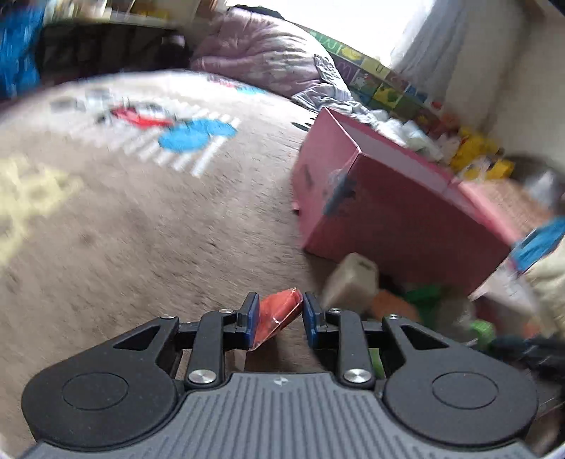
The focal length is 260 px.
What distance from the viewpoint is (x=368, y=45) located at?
129.7 cm

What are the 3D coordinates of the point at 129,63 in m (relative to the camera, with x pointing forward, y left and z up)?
(1.298, 1.031, 1.172)

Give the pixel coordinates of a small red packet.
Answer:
(282, 309)

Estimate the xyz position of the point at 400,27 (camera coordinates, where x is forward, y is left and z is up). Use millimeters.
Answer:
(1185, -783, 1354)

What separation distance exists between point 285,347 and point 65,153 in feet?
0.971

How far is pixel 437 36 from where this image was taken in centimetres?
111.2

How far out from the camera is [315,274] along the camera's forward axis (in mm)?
228

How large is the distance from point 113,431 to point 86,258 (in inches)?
5.79

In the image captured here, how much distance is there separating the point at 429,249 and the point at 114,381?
27.3 centimetres

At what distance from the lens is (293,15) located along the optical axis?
122.8cm

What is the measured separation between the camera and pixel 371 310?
19.9cm

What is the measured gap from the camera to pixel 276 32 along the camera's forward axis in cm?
95.4

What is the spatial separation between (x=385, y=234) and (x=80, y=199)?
273 millimetres

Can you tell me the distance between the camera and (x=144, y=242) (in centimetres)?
17.7

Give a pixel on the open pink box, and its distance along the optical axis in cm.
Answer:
(388, 212), 21.5 cm

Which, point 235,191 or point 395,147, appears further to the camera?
point 395,147

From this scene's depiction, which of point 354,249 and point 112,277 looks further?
point 354,249

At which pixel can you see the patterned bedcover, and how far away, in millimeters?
[141,212], 199 millimeters

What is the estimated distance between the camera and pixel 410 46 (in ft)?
3.935

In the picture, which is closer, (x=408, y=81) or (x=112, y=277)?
(x=112, y=277)
